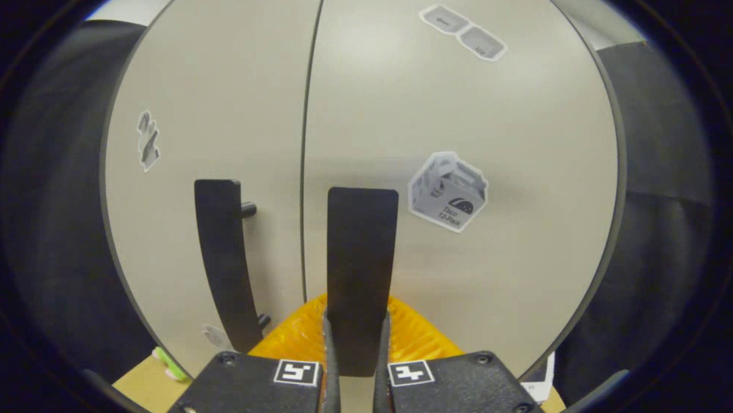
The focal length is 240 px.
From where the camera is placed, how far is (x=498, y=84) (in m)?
0.12

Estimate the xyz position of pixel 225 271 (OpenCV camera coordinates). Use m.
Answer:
(-0.072, 0.038, 0.103)

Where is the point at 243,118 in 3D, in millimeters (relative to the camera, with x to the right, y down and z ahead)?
(-80, -66, 131)

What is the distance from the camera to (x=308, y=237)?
14.2 centimetres

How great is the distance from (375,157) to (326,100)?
0.163 feet

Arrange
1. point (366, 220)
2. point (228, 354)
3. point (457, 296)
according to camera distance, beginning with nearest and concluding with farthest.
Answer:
point (228, 354) → point (366, 220) → point (457, 296)

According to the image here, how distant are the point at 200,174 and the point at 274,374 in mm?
150

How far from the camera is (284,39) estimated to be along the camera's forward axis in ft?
0.40

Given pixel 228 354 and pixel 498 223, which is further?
pixel 498 223

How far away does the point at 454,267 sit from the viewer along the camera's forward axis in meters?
0.14

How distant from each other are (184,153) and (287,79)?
0.325 feet

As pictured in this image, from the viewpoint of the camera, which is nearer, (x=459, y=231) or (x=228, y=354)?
(x=228, y=354)

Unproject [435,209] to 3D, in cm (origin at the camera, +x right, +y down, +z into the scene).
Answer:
(4.0, 0.2, 13.5)

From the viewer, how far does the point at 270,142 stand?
0.13 metres

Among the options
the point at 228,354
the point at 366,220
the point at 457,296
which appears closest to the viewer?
the point at 228,354

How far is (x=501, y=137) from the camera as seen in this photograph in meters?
0.12

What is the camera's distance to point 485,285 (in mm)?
142

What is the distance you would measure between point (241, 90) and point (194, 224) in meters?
0.12

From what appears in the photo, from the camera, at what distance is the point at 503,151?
0.13 m

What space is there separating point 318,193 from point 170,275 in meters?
0.17

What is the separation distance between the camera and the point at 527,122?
122mm

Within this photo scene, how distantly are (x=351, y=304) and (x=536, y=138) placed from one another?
162 mm
